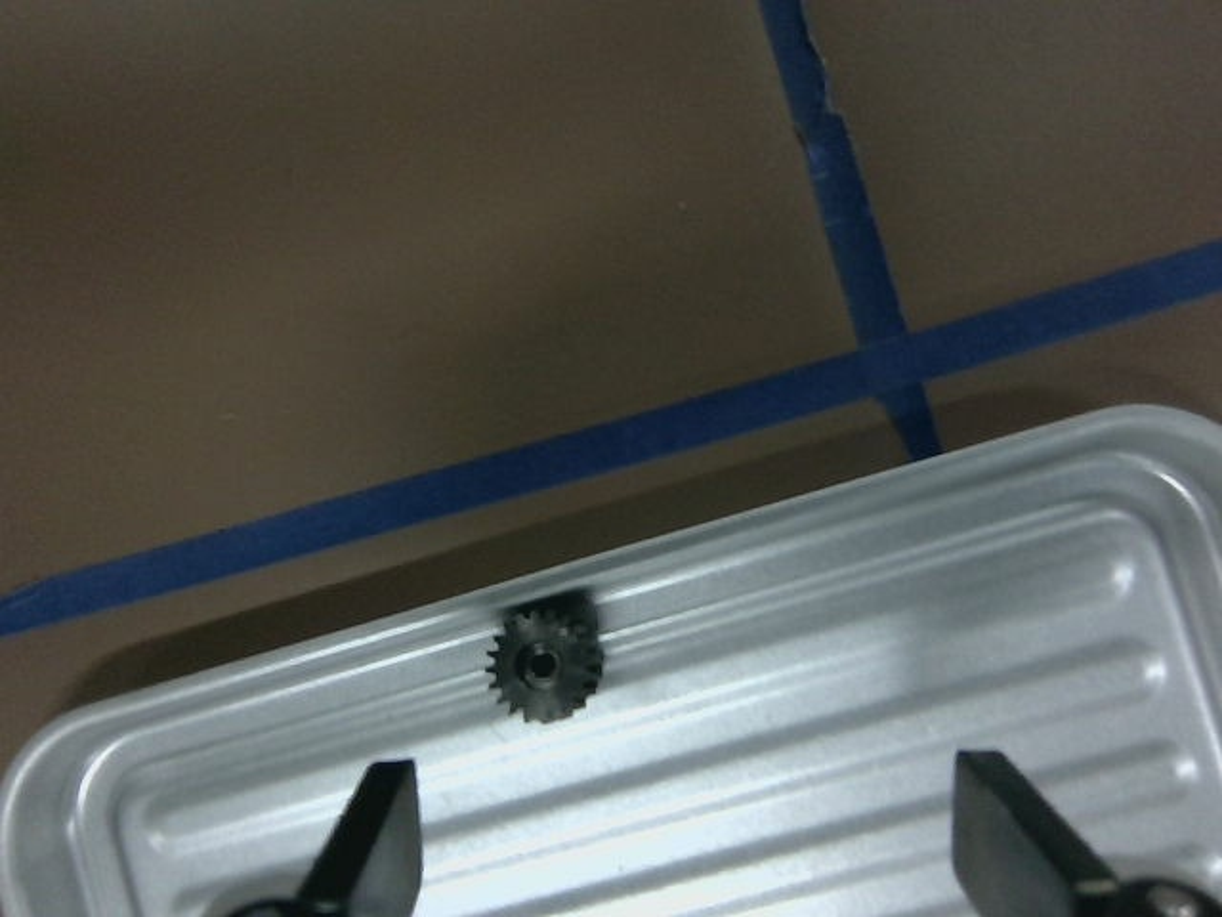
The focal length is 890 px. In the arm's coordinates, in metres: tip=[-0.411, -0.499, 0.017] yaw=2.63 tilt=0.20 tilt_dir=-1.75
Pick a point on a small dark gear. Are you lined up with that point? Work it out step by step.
Small dark gear: pixel (545, 669)
Going straight down, the gripper lands at: (680, 754)
Gap right in the image ≈ -0.026 m
Gap up in the image ≈ 0.018 m
Image right, in the arm's axes = (cos(yaw), sin(yaw)) = (cos(2.63), sin(2.63)) = (-0.872, 0.490)
Image up, in the arm's axes = (-sin(yaw), cos(yaw)) = (-0.490, -0.872)
Move = gap right × image right + gap up × image up = -0.026 × (-0.872, 0.490) + 0.018 × (-0.490, -0.872) = (0.014, -0.028) m
Target = tip + move = (-0.411, -0.499) + (0.014, -0.028) = (-0.397, -0.527) m
Length of the move = √(0.014² + (-0.028)²) = 0.031 m
Lined up (within 0.02 m)? 0.031 ≥ 0.02, so no
